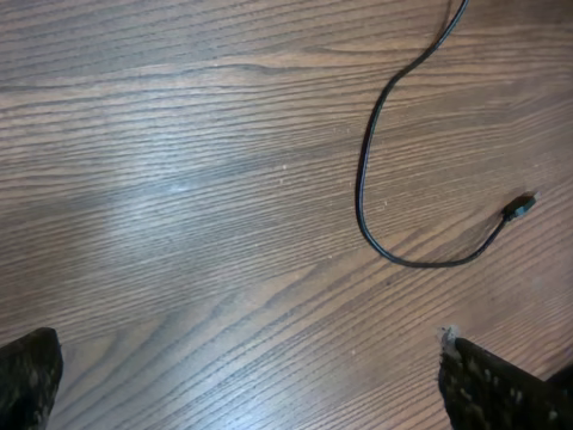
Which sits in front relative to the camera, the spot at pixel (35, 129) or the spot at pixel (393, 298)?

the spot at pixel (35, 129)

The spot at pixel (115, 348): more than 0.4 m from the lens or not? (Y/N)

N

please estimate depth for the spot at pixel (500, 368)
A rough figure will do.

0.08 m

